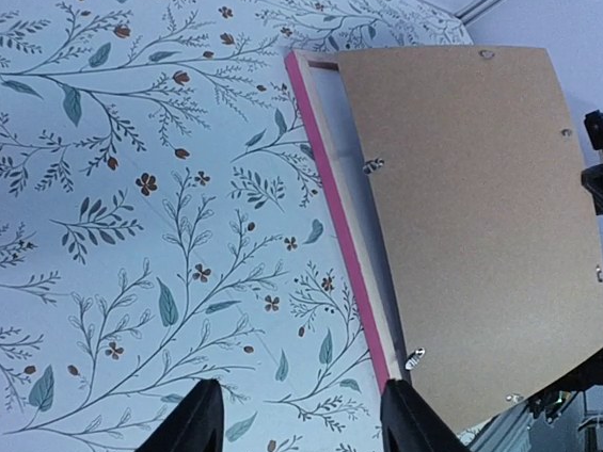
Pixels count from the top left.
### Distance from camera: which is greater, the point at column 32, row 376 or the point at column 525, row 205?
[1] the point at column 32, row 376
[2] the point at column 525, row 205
[2]

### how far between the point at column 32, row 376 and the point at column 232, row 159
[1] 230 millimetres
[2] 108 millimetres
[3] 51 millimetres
[1]

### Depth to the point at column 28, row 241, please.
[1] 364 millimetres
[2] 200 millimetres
[2]

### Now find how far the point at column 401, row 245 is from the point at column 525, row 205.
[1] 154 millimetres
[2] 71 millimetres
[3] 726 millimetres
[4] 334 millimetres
[1]

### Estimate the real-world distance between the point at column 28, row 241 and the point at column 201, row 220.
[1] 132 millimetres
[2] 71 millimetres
[1]

